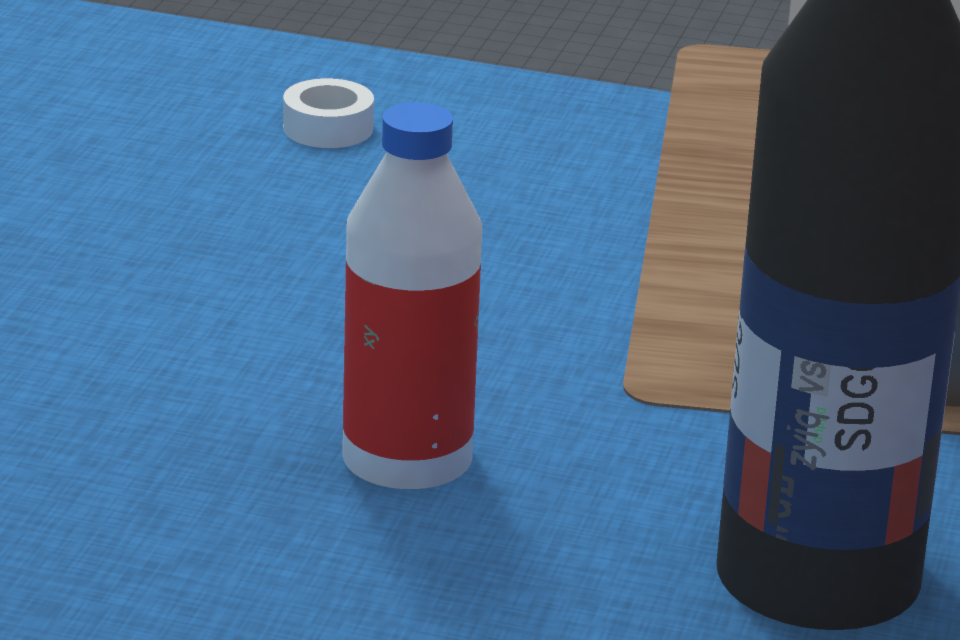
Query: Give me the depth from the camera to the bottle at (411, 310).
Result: 1.28 metres
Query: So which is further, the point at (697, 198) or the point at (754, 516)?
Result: The point at (697, 198)
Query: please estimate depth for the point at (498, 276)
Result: 1.50 metres
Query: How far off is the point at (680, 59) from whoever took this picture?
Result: 1.74 metres
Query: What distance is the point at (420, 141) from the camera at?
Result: 1.26 metres
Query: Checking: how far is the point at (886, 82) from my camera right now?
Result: 1.13 metres
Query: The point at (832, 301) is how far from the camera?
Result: 1.17 metres
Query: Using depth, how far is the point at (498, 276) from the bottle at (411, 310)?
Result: 0.23 metres
